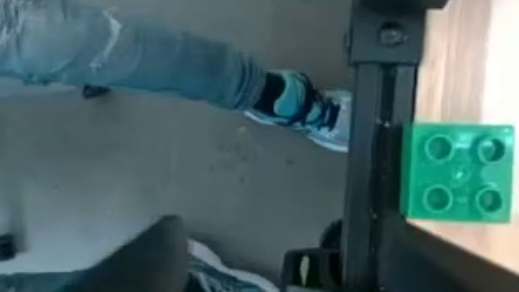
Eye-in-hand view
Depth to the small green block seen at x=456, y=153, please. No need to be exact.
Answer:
0.17m
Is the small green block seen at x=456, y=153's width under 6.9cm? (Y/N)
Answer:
Y
